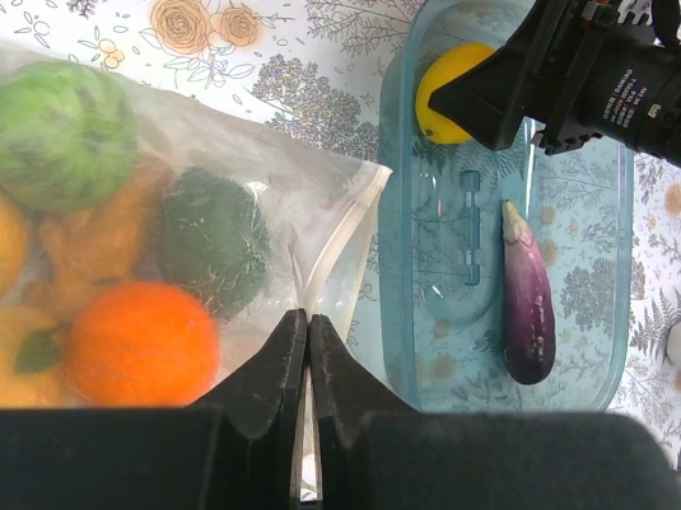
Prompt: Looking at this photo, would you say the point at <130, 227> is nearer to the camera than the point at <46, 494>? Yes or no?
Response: No.

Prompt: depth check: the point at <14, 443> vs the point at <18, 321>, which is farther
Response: point at <18, 321>

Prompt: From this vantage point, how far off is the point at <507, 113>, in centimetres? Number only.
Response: 32.4

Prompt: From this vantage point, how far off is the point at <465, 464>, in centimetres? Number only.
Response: 3.2

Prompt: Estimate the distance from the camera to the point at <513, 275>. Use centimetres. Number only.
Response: 46.9

